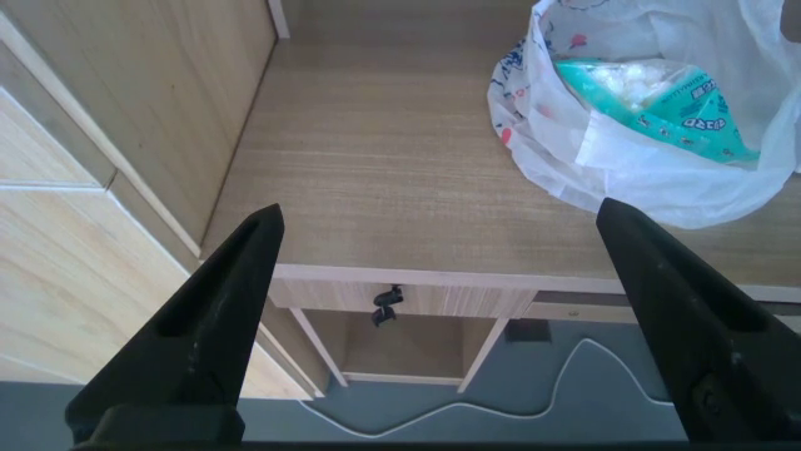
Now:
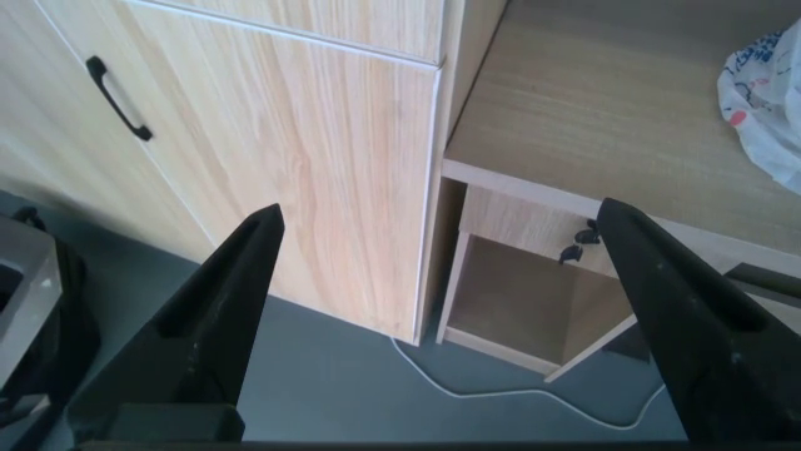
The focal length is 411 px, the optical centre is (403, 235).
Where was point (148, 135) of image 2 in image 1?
out of view
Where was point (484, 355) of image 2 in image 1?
[395, 383]
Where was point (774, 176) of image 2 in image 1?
[548, 189]
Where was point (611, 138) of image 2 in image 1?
[386, 185]
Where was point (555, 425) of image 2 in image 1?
[476, 434]
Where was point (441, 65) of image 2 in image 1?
[108, 185]
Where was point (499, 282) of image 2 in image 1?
hidden
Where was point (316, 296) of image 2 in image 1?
hidden
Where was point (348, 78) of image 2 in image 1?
[19, 212]
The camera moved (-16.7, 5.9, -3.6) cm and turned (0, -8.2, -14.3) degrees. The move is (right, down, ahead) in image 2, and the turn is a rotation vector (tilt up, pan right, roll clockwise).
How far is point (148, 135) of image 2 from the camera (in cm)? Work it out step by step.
In image 1: out of view, so can't triangulate
Estimated depth ≈ 53.6 cm
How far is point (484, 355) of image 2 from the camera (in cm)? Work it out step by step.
In image 1: (395, 383)
Lens distortion: small
With the camera's turn undone = (395, 383) rotated by (0, 8.2, 14.3) degrees = (417, 384)
Shift in x = 417 - 484 = -67 px
Pixels from centre = 417 - 403 = 14 px
Depth = (focal length · move right - pixels from centre · move ahead) / shift = (411 · (-16.7) - 14 · (-3.6)) / (-67) = (-6863.7 - (-50.4)) / (-67) = -6813.3 / (-67) = 101.7 cm
